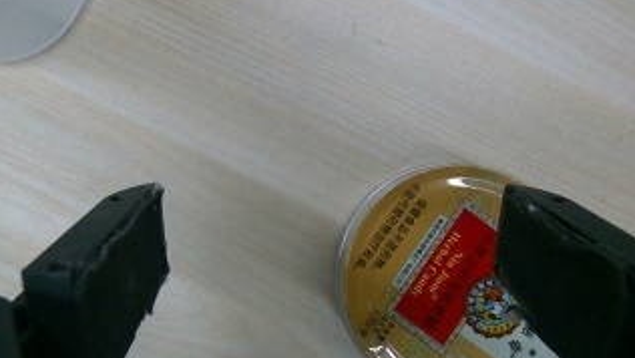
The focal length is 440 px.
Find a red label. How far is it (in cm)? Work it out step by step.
Position in the image: (431, 306)
Edges: (419, 326), (490, 226)
Span in pixels = √((490 - 419)² + (326 - 226)²) = 123 px
Real span ≈ 3.6 cm
Depth = focal length × real span / span in pixels = 440 × 3.6 / 123 = 12.9 cm
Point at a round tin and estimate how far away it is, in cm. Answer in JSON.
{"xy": [439, 334], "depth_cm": 12.5}
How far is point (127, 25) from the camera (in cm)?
15.1
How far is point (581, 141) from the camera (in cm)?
15.4
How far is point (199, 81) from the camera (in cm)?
15.1
